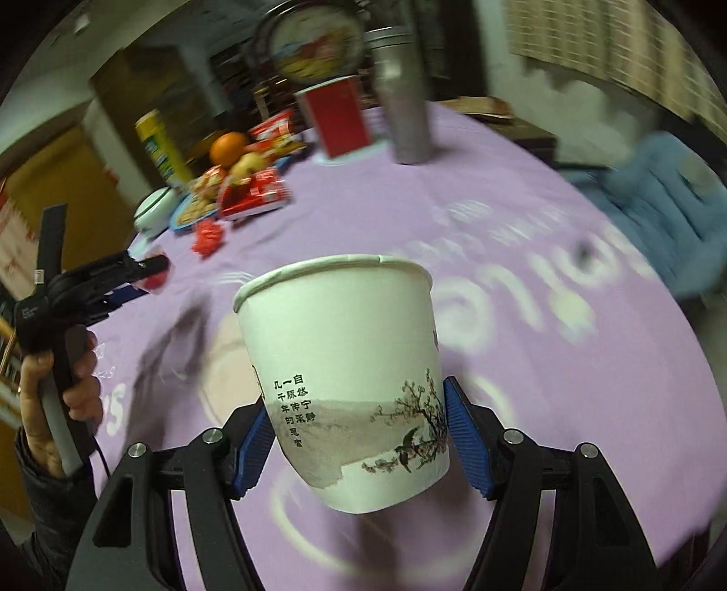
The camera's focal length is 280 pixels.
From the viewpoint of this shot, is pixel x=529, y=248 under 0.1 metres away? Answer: No
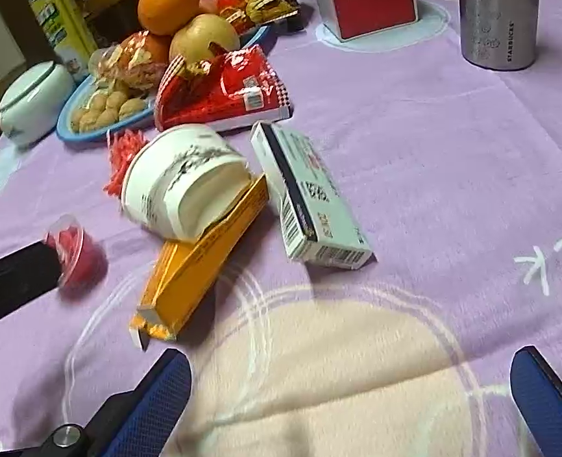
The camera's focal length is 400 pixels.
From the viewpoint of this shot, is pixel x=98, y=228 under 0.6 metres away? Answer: Yes
